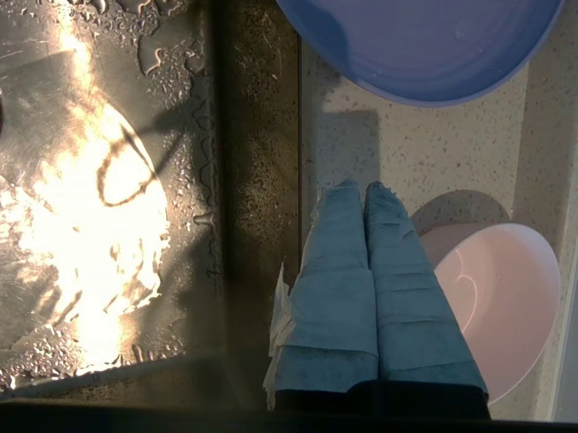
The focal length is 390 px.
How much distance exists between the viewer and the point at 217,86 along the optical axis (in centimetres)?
39.8

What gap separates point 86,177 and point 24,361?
193mm

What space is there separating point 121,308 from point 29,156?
17.0 centimetres

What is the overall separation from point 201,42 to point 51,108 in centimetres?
15.0

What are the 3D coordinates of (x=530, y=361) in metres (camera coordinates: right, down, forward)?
(0.165, 0.099, 0.250)

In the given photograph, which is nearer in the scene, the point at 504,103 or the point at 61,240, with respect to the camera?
the point at 504,103

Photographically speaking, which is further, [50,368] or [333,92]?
[50,368]

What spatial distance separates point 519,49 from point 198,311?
1.270 feet

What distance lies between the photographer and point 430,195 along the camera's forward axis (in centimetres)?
24.8

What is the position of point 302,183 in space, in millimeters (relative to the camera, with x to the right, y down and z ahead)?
(9, -20, 231)

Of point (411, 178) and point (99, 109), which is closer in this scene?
point (411, 178)

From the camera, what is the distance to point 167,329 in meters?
0.44

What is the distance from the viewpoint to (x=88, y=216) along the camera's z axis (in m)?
0.40

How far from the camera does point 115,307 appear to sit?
1.381ft

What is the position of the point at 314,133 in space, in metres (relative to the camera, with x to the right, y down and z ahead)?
(0.015, -0.047, 0.218)

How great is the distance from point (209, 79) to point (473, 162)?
27.1 centimetres

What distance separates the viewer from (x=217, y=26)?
0.37m

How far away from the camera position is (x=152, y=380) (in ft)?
1.42

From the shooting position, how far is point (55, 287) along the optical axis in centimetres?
40.0

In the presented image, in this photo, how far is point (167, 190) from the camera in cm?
41.3

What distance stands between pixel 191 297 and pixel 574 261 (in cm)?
36.5
